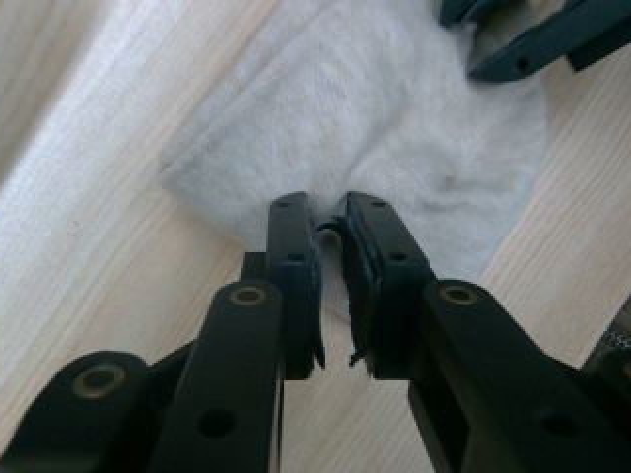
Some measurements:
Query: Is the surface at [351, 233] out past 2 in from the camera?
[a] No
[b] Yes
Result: b
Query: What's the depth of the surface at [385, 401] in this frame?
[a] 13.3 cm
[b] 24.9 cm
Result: a
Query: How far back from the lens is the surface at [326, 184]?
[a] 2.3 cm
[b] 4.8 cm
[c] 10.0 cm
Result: c
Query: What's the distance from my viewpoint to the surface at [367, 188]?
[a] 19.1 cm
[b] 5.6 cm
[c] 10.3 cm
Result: c
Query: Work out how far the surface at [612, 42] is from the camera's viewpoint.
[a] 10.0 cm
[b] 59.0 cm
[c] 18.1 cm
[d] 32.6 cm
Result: a
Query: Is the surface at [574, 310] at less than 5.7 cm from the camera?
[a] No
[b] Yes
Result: a
